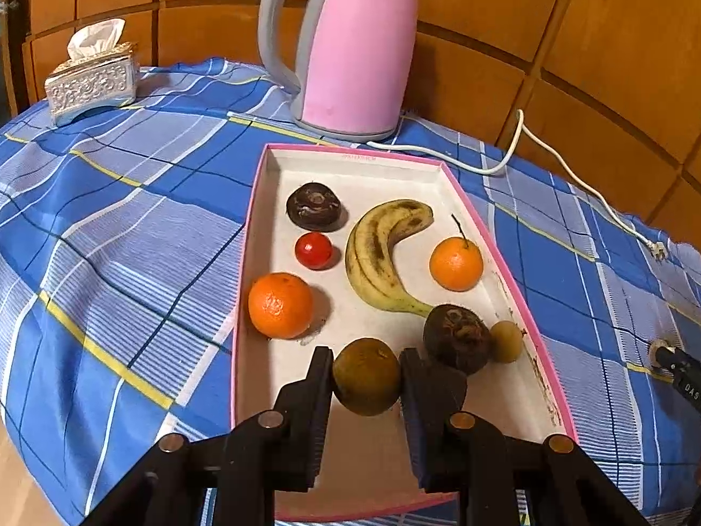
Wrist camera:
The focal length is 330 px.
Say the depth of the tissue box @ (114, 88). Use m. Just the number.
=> 0.357
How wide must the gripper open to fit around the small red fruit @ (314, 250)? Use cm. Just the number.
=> 2.6
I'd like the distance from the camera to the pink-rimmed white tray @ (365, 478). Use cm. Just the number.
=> 14.6
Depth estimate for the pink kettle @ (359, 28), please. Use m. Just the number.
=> 0.279
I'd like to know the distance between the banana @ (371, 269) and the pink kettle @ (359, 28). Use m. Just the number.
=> 0.262
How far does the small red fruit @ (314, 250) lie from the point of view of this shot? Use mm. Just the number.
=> 220
